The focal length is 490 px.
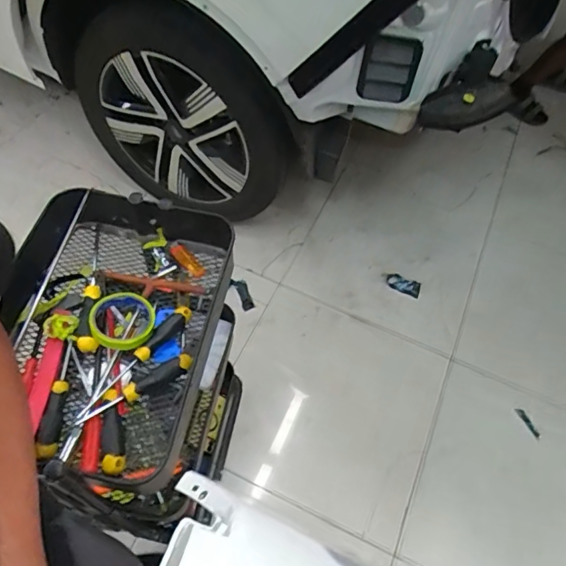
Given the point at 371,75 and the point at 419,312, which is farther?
the point at 419,312

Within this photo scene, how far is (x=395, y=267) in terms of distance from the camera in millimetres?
1703

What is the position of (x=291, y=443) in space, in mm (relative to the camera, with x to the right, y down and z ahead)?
(25, 479, 1455)

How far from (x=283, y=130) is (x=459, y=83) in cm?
47.2

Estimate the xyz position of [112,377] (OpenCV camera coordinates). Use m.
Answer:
(-0.246, 0.136, 0.705)

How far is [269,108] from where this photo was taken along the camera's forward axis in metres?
1.287

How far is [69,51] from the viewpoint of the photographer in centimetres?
148.3

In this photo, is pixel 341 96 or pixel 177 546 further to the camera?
pixel 341 96

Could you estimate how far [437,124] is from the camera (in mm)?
1111

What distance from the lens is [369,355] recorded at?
5.043 feet

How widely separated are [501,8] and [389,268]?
88.9cm

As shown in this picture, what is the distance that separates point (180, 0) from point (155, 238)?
0.644 metres

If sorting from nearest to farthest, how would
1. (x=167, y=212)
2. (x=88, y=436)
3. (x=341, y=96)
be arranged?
(x=88, y=436) → (x=167, y=212) → (x=341, y=96)

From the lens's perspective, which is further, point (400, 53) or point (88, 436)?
point (400, 53)

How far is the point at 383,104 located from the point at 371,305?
70.0cm

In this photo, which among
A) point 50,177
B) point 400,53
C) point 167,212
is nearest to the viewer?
point 167,212

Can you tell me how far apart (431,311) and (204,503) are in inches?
50.89

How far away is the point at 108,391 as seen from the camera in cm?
68.4

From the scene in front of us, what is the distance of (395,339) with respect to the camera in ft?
5.149

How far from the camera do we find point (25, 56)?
1.563 meters

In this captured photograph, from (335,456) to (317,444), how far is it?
0.204 feet

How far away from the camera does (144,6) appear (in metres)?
1.228

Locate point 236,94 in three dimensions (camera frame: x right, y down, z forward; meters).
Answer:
(-0.125, -0.507, 1.315)
